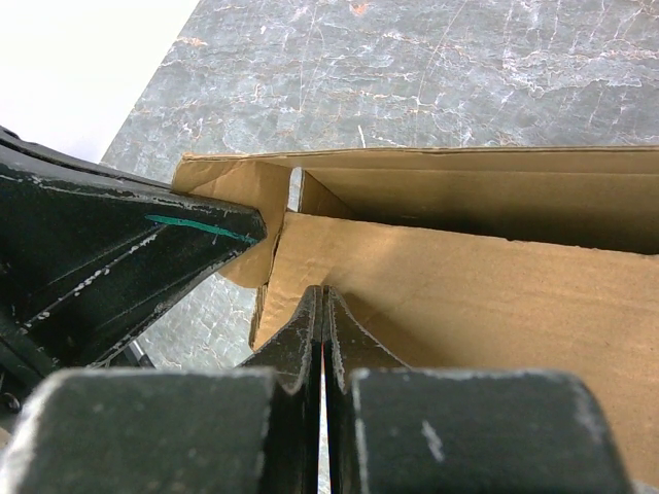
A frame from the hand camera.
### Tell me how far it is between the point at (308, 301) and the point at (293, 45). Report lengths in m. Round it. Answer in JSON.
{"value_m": 0.40}

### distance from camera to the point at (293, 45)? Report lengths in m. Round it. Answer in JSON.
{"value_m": 0.44}

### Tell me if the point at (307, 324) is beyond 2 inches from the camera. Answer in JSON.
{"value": true}

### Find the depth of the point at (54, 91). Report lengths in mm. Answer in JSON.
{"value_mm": 556}

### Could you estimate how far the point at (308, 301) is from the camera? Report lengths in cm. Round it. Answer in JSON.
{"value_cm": 13}

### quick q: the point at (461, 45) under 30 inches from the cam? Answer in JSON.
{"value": true}

